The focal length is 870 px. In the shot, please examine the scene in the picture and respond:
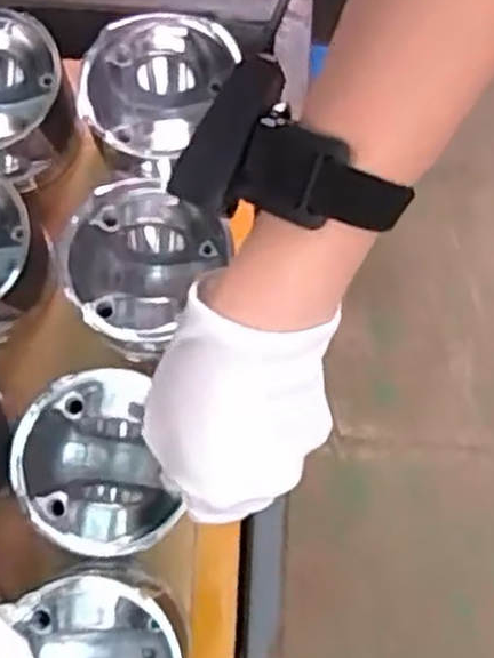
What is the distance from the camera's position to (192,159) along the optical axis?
364mm

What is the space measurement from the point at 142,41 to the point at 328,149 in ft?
0.748

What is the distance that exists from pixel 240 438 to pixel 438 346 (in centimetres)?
89.0

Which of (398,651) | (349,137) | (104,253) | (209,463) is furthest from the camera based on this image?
(398,651)

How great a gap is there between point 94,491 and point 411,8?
30.7 centimetres

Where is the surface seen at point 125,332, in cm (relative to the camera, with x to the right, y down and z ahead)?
(-6.5, 0.2, 46.7)

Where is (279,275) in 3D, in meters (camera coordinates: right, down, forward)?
(0.013, -0.021, 0.341)

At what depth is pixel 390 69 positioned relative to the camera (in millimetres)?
298

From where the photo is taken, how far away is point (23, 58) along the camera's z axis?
50.7 centimetres

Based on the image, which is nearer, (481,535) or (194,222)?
(194,222)

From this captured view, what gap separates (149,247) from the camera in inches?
19.76

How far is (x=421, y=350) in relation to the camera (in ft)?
4.029

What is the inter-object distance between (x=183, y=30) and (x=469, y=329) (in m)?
0.845

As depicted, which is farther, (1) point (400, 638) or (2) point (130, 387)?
(1) point (400, 638)

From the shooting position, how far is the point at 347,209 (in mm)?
328

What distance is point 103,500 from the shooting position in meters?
0.465

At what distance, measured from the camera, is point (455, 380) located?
1228 mm

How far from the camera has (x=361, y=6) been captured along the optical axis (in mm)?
305

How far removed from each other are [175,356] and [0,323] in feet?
0.521

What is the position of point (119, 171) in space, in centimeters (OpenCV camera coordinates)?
(-7.8, -9.6, 52.0)

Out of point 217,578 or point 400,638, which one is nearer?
point 217,578

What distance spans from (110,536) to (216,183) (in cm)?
19.7

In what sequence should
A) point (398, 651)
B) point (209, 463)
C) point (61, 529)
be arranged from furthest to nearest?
point (398, 651) > point (61, 529) > point (209, 463)
